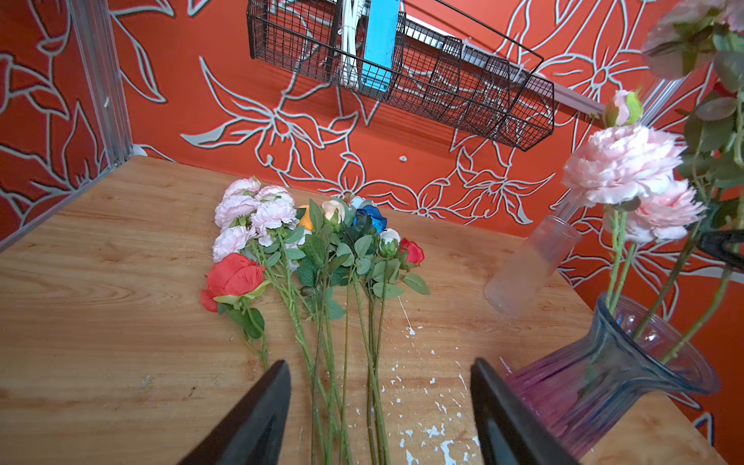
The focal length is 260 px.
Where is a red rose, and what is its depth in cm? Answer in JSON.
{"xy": [409, 246], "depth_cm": 54.9}
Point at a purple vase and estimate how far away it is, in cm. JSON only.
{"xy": [579, 388], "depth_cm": 28.3}
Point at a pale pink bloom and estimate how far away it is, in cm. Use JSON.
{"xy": [249, 185], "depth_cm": 50.9}
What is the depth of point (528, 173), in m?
0.772
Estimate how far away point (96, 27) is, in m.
0.455
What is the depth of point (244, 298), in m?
0.357
